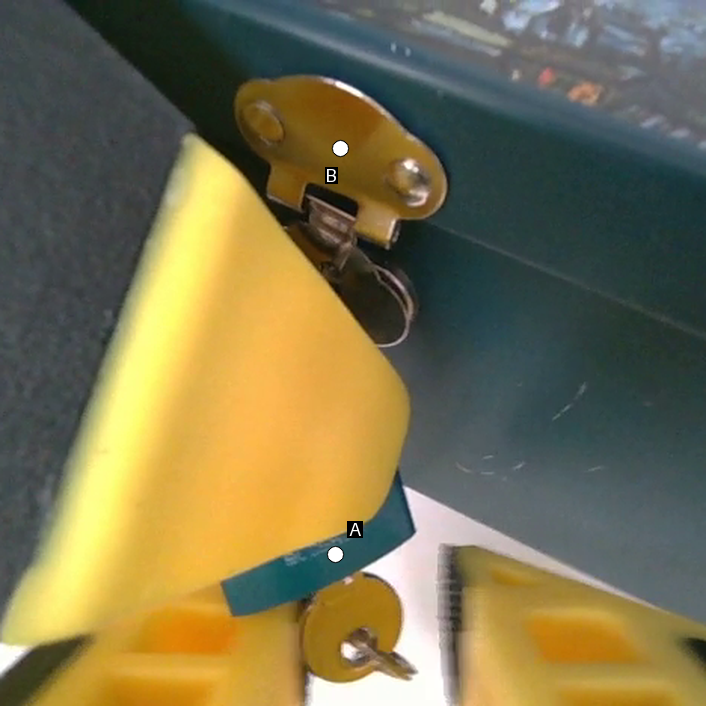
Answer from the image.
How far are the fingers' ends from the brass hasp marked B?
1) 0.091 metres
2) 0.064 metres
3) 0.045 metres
2)
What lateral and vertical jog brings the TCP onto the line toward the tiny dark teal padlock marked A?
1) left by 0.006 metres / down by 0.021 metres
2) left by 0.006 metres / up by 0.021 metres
2)
